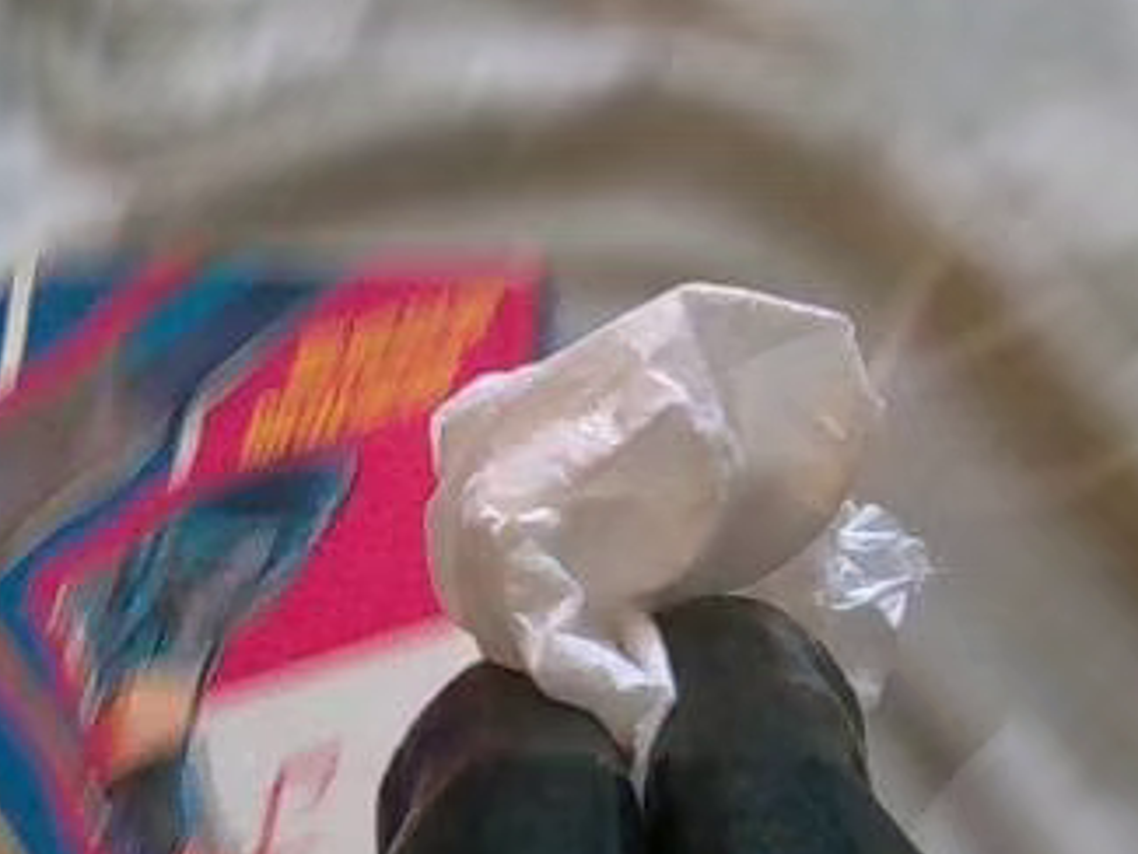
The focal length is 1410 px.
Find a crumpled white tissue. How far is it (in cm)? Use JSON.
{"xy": [646, 470], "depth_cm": 8.7}
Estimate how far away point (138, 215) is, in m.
0.215
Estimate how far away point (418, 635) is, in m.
0.174
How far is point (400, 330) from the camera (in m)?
0.193
